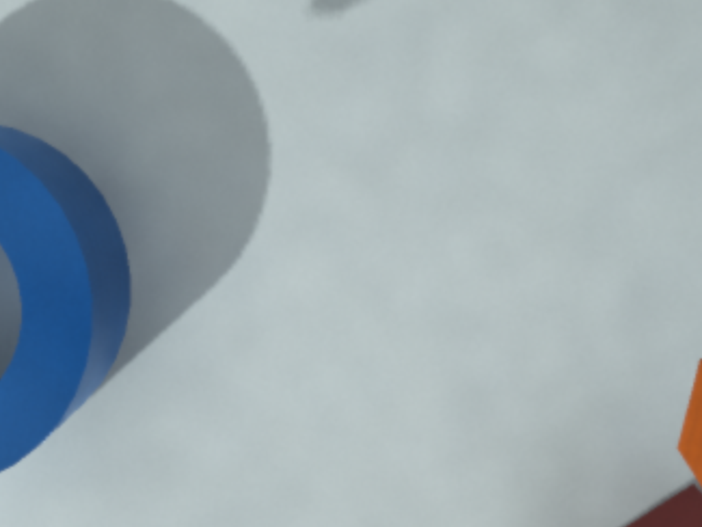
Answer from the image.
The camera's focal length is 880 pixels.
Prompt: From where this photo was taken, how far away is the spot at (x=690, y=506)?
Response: It's 13.4 cm away.

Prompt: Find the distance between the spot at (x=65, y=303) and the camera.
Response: Estimated at 11.8 cm.

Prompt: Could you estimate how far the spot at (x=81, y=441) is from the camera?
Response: The camera is 14.1 cm from the spot at (x=81, y=441).

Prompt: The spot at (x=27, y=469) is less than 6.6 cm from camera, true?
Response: no

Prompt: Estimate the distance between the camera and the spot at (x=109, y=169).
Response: The camera is 13.4 cm from the spot at (x=109, y=169).

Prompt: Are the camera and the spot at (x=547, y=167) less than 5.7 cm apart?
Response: no

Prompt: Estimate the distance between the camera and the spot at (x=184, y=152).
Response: Roughly 13.3 cm.

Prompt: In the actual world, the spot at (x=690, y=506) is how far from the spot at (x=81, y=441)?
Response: 9.1 cm or so.

